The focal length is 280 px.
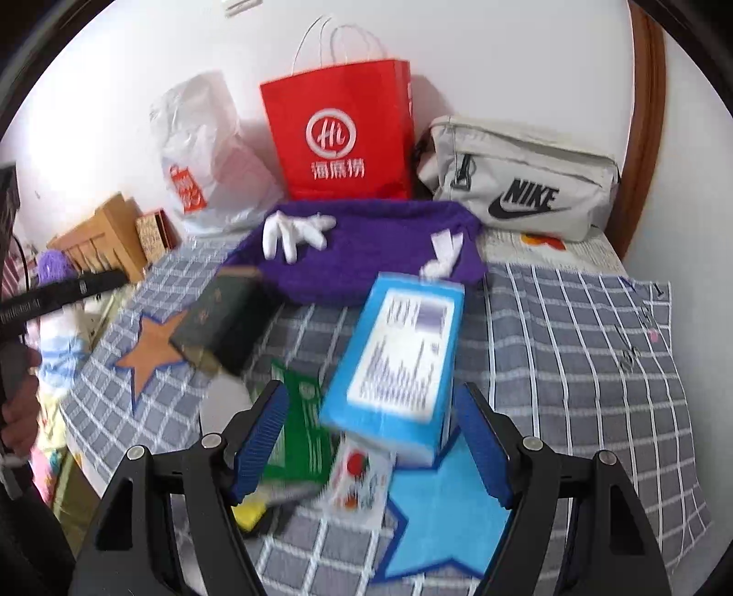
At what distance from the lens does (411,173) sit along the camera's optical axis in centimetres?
44.1

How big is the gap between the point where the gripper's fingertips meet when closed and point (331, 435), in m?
0.12

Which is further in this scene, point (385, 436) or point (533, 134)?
point (533, 134)

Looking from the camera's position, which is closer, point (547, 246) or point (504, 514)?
point (504, 514)

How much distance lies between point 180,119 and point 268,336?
398mm

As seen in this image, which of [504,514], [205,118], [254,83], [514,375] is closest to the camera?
[504,514]

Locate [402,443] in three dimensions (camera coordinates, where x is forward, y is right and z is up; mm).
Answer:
(178, 21, -90)

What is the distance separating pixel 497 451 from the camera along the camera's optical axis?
0.07 m

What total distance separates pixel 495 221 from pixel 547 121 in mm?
262

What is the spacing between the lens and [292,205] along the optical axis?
471 mm

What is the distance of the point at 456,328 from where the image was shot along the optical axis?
0.777ft

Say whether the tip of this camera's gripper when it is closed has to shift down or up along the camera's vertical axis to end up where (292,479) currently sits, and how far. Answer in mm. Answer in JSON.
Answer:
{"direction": "down", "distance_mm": 79}

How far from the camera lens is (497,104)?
379 mm

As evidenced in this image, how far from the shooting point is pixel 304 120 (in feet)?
1.22

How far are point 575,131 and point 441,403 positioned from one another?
57.6 cm

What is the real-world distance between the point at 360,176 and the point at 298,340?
11.51 inches

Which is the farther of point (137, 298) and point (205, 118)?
point (137, 298)

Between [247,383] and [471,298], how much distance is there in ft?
0.92

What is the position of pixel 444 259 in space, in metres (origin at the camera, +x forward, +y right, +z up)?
(0.346, 0.091, 0.067)

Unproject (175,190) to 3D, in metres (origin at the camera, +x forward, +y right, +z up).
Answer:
(0.420, -0.391, 0.240)

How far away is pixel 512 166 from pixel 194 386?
1.737ft

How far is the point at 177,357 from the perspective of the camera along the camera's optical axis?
0.31m

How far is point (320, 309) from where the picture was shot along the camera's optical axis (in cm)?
34.1

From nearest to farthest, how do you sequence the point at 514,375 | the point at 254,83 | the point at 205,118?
the point at 514,375, the point at 205,118, the point at 254,83

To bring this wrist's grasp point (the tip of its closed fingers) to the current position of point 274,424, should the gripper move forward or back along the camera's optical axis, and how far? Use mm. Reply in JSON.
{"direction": "back", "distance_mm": 37}

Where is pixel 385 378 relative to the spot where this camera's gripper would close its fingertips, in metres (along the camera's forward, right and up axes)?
(0.080, 0.008, -0.014)

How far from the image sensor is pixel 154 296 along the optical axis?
40.6 cm
